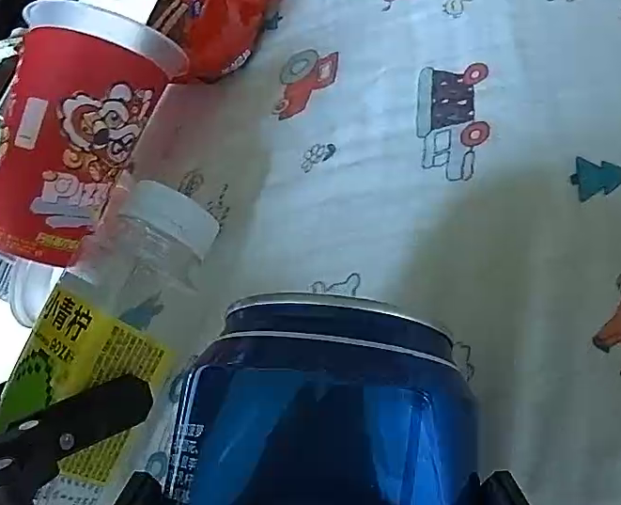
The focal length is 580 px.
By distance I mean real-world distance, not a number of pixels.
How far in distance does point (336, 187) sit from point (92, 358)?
10.9 centimetres

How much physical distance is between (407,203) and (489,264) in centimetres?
4.0

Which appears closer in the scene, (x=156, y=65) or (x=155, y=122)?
(x=156, y=65)

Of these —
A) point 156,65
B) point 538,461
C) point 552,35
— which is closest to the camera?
point 538,461

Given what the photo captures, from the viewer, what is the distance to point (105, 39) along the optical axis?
9.28 inches

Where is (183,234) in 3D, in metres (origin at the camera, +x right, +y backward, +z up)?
(-0.048, -0.219, 0.007)

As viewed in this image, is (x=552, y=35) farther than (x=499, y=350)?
Yes

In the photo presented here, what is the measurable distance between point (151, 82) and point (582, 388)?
0.729 feet

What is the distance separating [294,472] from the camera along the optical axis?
94 mm

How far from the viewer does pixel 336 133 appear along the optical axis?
0.235 metres

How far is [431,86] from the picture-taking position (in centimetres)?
21.8

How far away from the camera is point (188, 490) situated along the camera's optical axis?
0.097 metres

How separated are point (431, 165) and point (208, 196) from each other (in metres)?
0.109

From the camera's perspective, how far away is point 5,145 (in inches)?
9.21

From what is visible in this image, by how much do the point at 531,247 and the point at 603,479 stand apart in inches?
2.80

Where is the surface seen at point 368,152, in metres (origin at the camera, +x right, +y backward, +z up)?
(0.022, -0.219, 0.038)

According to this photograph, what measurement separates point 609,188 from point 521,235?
32 mm

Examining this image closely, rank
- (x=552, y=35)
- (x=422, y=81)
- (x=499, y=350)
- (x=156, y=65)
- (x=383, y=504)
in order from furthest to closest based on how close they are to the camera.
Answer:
(x=156, y=65), (x=422, y=81), (x=552, y=35), (x=499, y=350), (x=383, y=504)

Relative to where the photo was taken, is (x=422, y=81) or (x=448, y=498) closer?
(x=448, y=498)

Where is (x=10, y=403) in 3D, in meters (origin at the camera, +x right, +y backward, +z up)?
(-0.106, -0.179, -0.050)

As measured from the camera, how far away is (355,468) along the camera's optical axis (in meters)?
0.094

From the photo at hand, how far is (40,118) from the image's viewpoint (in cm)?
23.1

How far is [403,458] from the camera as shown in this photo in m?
0.095
